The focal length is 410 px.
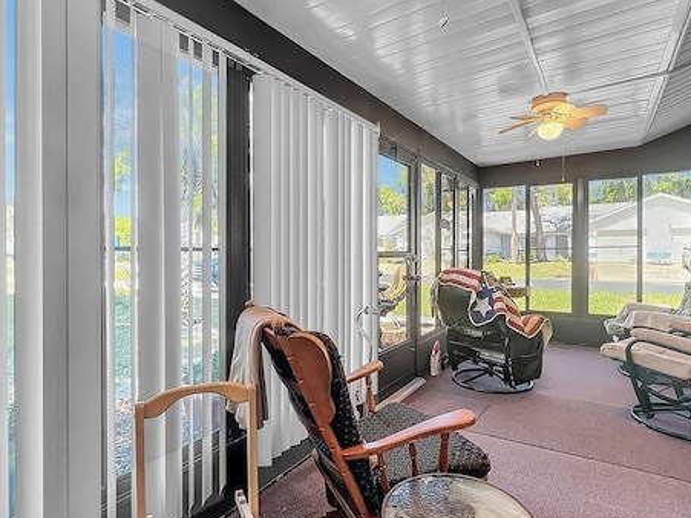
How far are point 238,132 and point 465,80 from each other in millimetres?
2001

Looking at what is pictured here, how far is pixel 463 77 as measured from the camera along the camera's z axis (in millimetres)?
3172

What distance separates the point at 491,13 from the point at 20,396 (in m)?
2.79

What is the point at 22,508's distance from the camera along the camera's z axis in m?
1.35

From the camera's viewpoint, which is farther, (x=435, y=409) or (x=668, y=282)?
(x=668, y=282)

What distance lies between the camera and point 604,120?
4462mm

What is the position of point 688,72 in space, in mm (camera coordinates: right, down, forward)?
(2777, -1510, 3378)

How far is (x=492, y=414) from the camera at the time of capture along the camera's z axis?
11.1ft

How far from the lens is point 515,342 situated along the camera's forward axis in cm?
385

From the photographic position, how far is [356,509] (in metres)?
1.56

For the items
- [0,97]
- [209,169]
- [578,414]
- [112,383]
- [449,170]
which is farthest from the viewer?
[449,170]

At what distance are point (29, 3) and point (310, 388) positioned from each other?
5.13 ft

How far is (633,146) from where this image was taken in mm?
5614

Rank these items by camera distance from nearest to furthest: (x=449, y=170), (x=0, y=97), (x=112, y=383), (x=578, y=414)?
(x=0, y=97), (x=112, y=383), (x=578, y=414), (x=449, y=170)

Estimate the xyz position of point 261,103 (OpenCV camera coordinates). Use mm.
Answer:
(-448, -825, 2182)

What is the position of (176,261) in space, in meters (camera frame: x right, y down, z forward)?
(-0.72, 0.01, 1.77)

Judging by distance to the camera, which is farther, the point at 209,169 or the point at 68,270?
the point at 209,169

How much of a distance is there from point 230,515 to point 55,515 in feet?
2.88

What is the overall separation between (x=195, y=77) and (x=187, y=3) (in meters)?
0.35

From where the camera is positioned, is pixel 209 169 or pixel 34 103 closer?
pixel 34 103

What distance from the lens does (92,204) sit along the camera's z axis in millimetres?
1493

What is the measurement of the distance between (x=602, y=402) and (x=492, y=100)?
9.27 feet

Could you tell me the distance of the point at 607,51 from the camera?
9.30 feet
